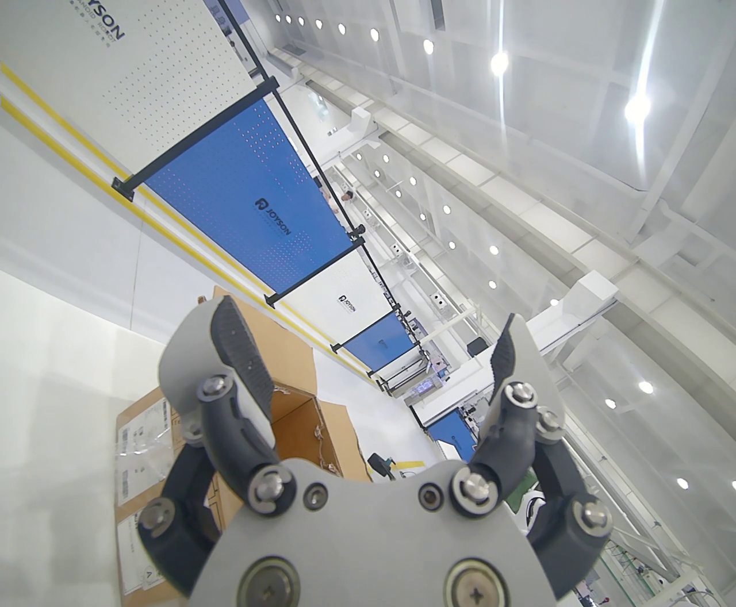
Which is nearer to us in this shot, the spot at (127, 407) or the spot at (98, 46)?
spot at (127, 407)
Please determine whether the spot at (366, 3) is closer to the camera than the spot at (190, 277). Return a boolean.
False
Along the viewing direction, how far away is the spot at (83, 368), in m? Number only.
0.36
